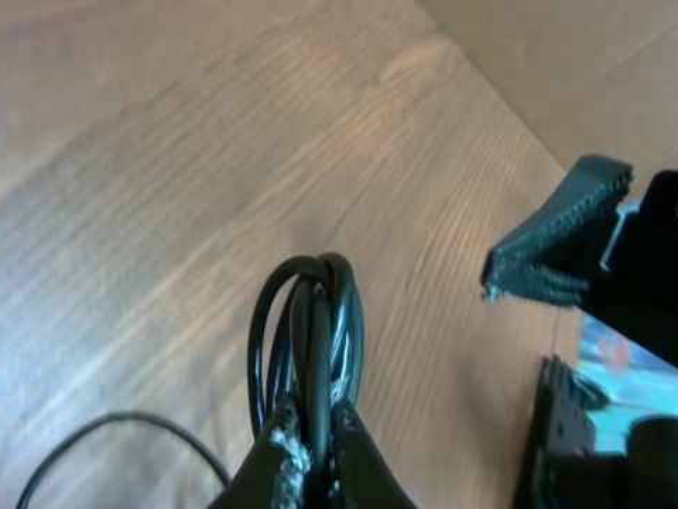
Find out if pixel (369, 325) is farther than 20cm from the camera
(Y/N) Y
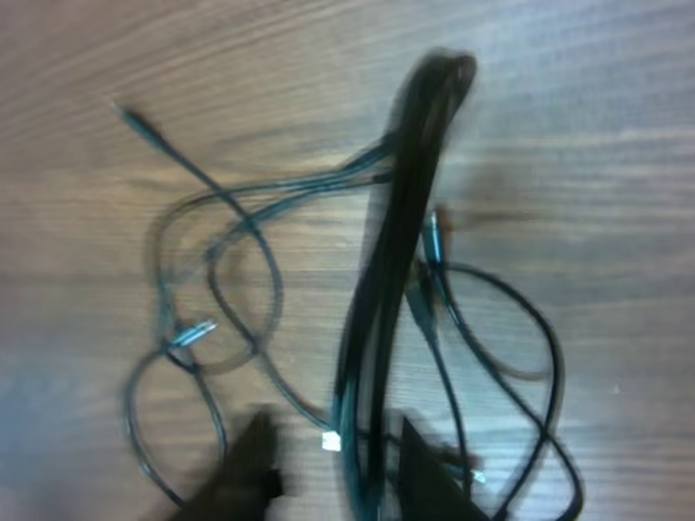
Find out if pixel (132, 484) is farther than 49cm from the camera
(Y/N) N
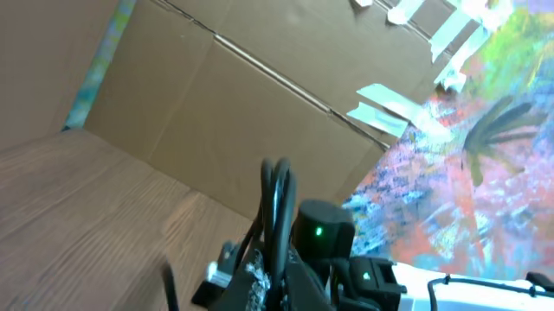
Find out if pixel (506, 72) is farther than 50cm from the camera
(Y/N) Y
